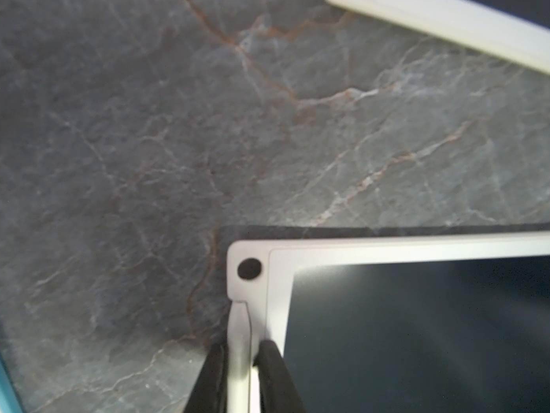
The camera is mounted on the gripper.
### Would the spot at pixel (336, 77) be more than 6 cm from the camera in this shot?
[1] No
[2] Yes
[2]

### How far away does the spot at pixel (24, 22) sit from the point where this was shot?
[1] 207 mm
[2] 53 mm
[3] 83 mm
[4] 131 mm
[2]

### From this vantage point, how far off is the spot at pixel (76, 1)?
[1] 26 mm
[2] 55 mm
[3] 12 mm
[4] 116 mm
[2]

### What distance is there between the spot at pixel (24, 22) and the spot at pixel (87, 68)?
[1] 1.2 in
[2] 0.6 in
[2]

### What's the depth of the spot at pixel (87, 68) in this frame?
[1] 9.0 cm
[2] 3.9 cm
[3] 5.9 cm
[3]

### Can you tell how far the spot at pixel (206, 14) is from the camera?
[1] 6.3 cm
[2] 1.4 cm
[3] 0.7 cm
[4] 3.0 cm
[1]

